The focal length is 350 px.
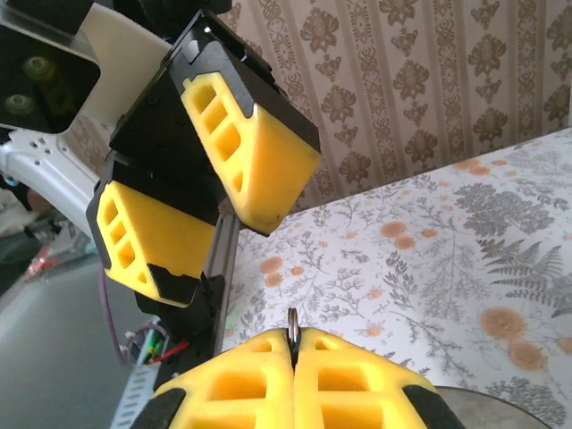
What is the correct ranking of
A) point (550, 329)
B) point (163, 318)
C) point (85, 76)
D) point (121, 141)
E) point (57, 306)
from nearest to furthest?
1. point (85, 76)
2. point (121, 141)
3. point (550, 329)
4. point (163, 318)
5. point (57, 306)

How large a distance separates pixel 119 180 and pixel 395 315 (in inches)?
13.73

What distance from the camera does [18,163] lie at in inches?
15.04

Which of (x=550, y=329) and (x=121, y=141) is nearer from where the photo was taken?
(x=121, y=141)

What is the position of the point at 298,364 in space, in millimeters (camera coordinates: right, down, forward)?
(2, 31, 71)

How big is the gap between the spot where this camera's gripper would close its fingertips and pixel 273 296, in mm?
421

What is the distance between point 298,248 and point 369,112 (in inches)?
12.17

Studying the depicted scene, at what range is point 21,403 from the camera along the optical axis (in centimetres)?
48.5

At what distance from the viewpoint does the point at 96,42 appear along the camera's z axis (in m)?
0.141

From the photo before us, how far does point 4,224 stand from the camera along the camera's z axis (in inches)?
43.37

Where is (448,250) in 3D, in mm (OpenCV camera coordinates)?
(215, 49, 467)

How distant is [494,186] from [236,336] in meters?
0.458

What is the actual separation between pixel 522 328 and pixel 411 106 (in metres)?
0.466

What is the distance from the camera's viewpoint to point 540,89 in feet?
2.210

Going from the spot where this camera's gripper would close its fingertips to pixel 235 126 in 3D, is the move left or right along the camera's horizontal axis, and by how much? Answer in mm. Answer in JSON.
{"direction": "left", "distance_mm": 19}

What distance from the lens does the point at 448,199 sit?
563 millimetres

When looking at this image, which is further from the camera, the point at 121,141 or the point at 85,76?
the point at 121,141

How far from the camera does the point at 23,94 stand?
133 mm

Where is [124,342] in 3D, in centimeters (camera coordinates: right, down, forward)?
(-24.8, 19.5, 52.4)

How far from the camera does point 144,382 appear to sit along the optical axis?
0.446 m

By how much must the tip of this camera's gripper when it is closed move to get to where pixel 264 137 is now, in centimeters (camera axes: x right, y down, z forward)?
(-0.9, -6.1, 2.0)

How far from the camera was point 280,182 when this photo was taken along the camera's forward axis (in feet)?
0.390

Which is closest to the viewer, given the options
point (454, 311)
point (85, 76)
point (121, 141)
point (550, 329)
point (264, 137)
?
point (264, 137)

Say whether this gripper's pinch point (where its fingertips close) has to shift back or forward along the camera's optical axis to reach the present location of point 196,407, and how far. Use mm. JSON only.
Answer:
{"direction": "back", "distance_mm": 35}

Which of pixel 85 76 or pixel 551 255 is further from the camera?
pixel 551 255

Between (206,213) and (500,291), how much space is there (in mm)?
355

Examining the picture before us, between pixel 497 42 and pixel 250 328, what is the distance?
65.6cm
